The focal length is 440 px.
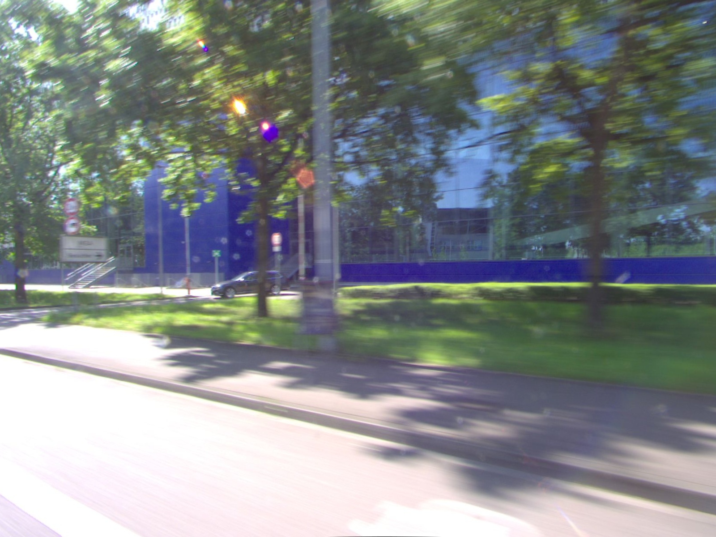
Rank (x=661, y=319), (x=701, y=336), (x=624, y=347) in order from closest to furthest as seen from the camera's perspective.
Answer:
(x=624, y=347), (x=701, y=336), (x=661, y=319)

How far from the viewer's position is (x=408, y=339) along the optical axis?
320 inches

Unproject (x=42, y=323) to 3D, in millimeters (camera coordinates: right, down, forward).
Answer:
(-9457, 1595, 13742)

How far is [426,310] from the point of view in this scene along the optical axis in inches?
586

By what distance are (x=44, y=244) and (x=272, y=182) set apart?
85.0 feet

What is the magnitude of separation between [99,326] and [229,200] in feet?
84.7

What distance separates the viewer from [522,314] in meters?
13.0

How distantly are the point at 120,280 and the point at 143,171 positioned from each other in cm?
3508

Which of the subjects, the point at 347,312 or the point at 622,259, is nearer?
the point at 347,312

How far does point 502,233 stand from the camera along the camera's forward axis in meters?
46.3

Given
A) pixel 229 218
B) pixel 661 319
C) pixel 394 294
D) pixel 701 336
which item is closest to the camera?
pixel 701 336

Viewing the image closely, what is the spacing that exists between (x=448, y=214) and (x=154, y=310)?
23.0 meters

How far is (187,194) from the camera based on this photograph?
17.5m

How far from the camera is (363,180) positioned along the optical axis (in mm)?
12642

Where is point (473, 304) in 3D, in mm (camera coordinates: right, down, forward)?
(3848, 1166, 14379)

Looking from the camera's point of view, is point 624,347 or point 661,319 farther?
point 661,319

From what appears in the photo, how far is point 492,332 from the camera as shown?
9.90 metres

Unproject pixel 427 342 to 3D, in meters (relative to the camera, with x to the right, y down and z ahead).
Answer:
(1.22, 1.23, 7.58)

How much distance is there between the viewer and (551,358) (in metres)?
6.38

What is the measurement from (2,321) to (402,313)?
42.7ft

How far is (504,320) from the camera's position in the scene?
12488 mm

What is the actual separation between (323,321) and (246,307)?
1144cm

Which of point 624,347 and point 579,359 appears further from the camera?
point 624,347
